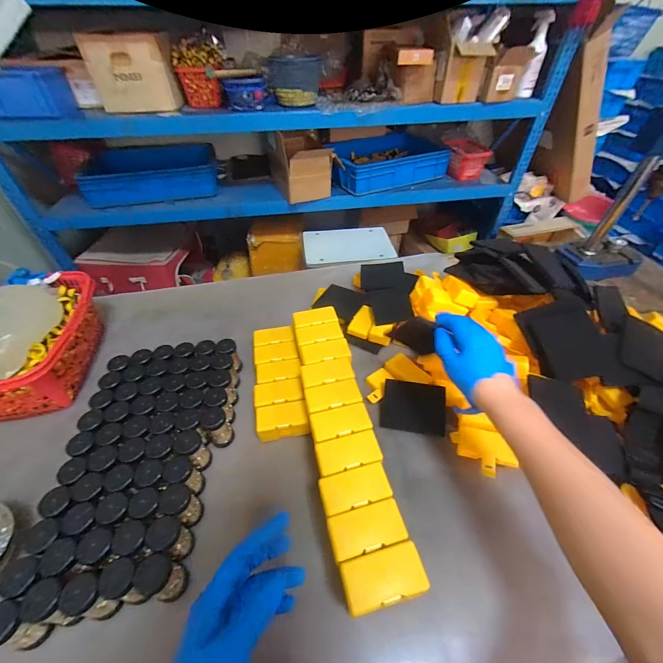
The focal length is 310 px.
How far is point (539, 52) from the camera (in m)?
1.076
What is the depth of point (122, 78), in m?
0.953
